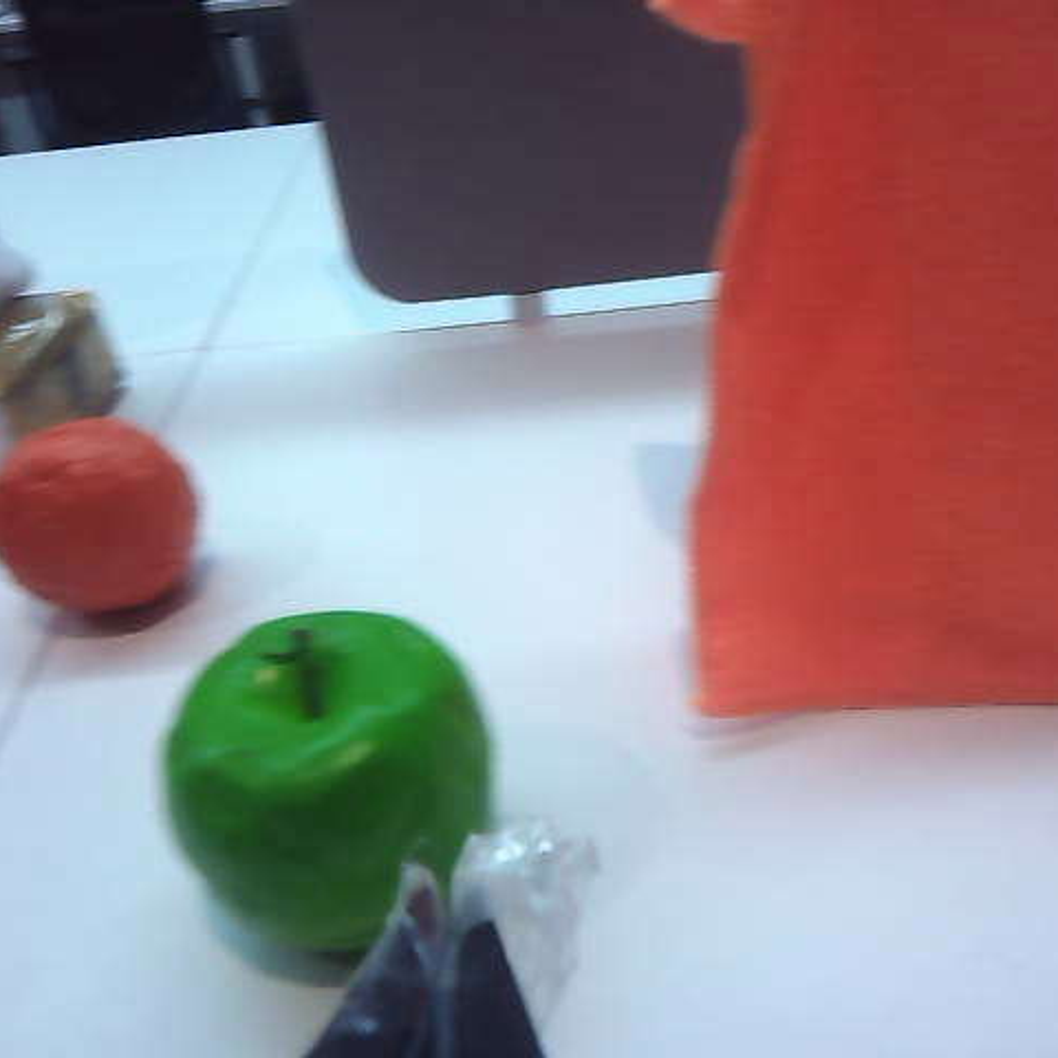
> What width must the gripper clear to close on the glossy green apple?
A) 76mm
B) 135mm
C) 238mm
A) 76mm
